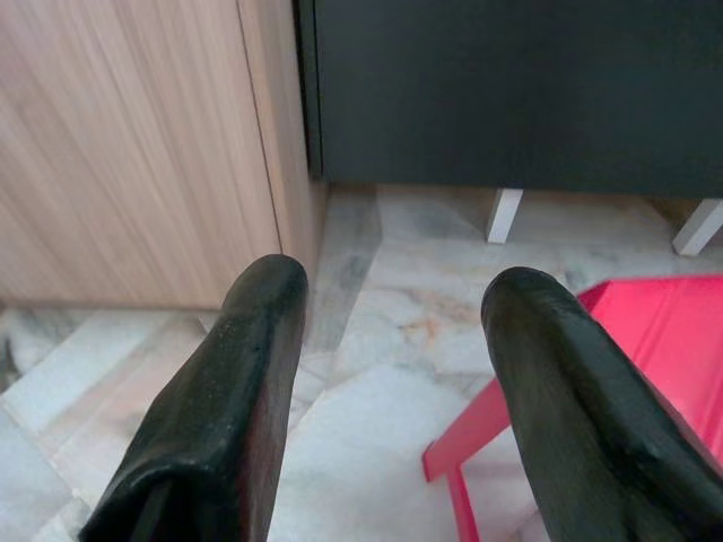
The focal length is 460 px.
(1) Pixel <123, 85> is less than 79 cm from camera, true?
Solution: Yes
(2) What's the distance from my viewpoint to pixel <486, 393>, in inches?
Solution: Roughly 18.5 in.
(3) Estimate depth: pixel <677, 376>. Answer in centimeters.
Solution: The camera is 26.2 cm from pixel <677, 376>.
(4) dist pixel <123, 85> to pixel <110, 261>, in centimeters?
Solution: Around 30.2 cm.
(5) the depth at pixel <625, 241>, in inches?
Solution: Looks like 38.0 in.
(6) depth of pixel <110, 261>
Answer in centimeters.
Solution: About 65.6 cm from the camera.
